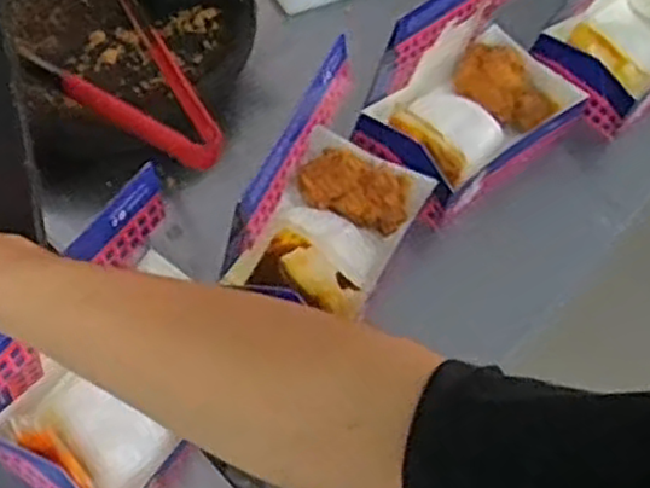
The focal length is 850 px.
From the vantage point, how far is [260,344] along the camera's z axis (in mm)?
369

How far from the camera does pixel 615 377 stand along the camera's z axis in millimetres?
1054

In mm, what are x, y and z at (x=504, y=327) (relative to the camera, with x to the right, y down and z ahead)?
(205, 98, 1061)

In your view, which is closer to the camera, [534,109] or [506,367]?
[534,109]

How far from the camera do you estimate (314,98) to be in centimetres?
60.6

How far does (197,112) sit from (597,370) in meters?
0.62

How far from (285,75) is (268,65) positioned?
0.064ft

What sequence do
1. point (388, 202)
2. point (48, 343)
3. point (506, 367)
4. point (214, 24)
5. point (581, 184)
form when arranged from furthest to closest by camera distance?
1. point (506, 367)
2. point (581, 184)
3. point (214, 24)
4. point (388, 202)
5. point (48, 343)

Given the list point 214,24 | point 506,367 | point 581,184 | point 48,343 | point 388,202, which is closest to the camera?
point 48,343

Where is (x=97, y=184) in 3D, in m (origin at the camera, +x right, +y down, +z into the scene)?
(-0.192, -0.050, 0.696)

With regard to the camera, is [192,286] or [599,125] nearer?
[192,286]

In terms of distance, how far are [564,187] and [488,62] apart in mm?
220

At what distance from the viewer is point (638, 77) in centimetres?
81.9

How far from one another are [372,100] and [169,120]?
0.17 m

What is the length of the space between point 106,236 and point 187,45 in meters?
0.29

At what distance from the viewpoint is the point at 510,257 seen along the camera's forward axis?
3.308ft

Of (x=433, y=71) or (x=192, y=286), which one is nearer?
(x=192, y=286)

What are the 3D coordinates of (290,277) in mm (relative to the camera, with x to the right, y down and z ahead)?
(-29, 25, 663)

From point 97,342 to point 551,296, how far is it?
74.7 cm

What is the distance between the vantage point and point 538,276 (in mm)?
1019

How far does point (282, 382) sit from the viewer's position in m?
0.36

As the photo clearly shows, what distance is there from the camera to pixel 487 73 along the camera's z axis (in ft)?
2.59

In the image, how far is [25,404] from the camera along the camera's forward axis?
521 millimetres
